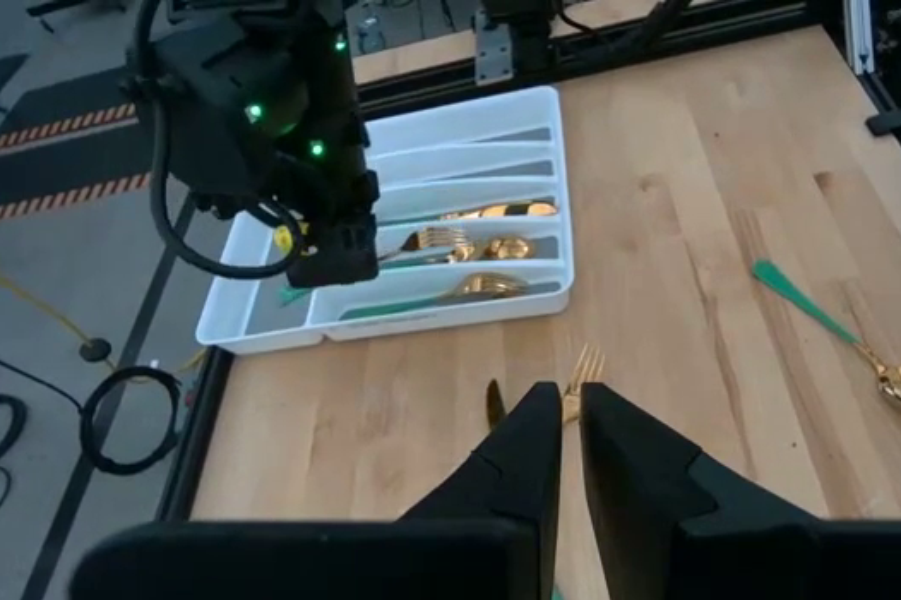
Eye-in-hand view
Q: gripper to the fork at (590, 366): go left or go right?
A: Right, that's it.
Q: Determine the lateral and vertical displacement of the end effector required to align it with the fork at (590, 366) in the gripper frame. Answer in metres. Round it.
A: Shift 0.05 metres right and 0.16 metres down.
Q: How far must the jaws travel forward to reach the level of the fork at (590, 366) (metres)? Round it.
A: 0.36 metres.
